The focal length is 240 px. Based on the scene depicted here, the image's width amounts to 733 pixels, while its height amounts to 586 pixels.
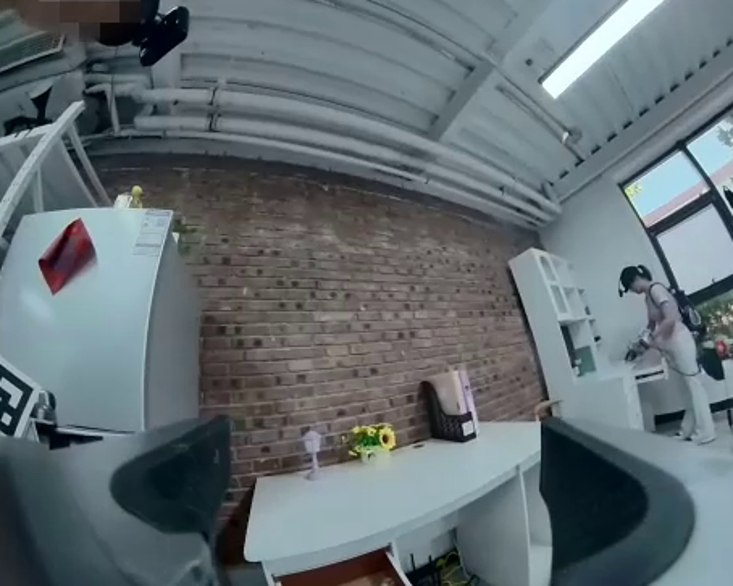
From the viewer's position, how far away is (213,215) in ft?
4.14

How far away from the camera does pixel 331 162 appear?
1753mm

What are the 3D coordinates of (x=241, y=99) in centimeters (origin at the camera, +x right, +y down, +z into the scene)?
(-71.9, -110.7, 110.8)

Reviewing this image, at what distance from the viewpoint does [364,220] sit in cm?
168.8

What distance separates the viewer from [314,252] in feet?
4.64

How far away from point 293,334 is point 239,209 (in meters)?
0.83

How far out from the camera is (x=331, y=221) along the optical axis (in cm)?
157.0

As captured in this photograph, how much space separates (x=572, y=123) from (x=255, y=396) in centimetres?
347.0

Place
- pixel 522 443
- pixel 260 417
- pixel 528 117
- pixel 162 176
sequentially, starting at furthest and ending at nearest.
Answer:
pixel 528 117
pixel 162 176
pixel 260 417
pixel 522 443

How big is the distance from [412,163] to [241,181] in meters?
1.24

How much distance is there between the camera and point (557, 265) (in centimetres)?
207.0

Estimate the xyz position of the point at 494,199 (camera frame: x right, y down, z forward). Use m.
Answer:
(1.358, -1.011, 2.332)

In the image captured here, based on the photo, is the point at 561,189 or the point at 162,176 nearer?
the point at 162,176

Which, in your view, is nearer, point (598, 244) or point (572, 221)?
point (598, 244)

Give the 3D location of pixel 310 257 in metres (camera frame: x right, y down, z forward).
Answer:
(-0.323, -0.207, 1.395)

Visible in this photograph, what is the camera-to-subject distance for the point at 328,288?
1.36m

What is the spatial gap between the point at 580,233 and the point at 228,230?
359.0 centimetres

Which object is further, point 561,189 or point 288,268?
point 561,189

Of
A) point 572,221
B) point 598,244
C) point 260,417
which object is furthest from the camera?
point 572,221

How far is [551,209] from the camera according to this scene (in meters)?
2.41

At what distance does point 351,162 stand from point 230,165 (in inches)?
33.16

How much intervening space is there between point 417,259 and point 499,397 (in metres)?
1.17

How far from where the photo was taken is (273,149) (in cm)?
155.0
